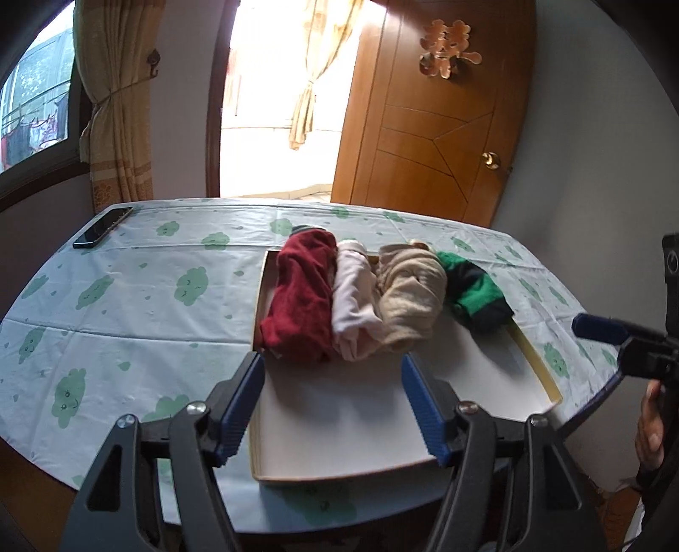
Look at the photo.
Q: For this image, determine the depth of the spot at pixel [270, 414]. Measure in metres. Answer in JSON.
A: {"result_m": 0.186}
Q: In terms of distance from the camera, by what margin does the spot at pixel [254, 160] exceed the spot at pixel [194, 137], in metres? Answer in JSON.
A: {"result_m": 1.478}
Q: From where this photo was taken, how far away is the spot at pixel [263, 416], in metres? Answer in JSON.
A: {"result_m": 0.183}
